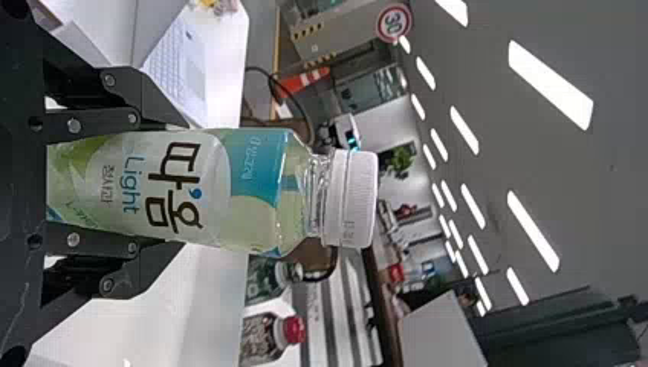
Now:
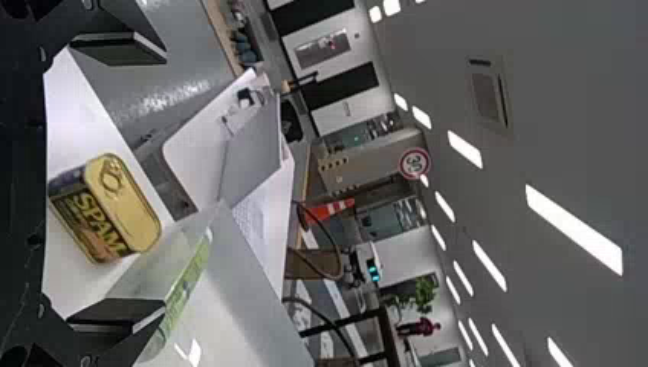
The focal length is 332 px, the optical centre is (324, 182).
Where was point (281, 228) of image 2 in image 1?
[231, 89]
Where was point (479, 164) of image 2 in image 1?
[463, 20]
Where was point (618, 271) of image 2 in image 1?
[583, 126]
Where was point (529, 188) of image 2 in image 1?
[513, 45]
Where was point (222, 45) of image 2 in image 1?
out of view
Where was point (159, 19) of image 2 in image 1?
out of view
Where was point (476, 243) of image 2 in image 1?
[453, 109]
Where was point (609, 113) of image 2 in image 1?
out of view
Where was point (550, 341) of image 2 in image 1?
[511, 195]
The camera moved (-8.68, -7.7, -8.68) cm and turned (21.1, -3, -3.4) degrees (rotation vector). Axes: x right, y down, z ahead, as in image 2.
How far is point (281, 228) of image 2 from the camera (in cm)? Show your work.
Same point in image 1: (231, 89)
Lens distortion: small
Corrected for the turn = (231, 89) rotated by (-21.1, 3, 3.4) degrees = (254, 209)
Disparity in x = 254 − 281 = -27 px
Pixels from centre = 254 − 324 = -70 px
Depth = (focal length × move right − pixels from centre × move ahead) ÷ disparity = (332 × (-8.68) − (-70) × (-8.68)) ÷ (-27) = (-2881.76 − 607.6) ÷ (-27) = -3489.36 ÷ (-27) = 129.2 cm
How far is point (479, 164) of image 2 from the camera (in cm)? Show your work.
Same point in image 1: (463, 20)
Lens distortion: small
Corrected for the turn = (463, 20) rotated by (-21.1, 3, 3.4) degrees = (475, 160)
Disparity in x = 475 − 479 = -4 px, too small to triangulate
Depth ≈ 502.9 cm
